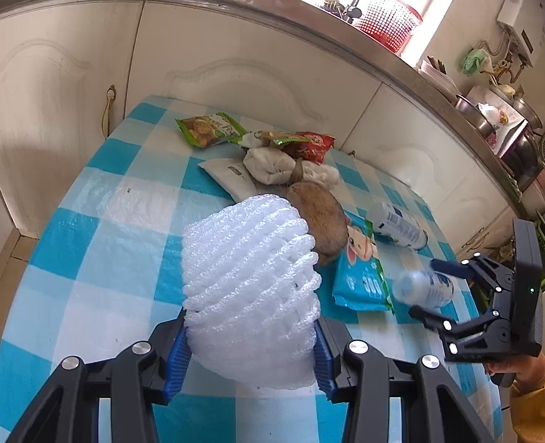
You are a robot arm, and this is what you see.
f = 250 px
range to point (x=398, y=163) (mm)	500
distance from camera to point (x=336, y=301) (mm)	189
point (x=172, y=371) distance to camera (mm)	66
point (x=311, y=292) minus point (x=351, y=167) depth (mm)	-330
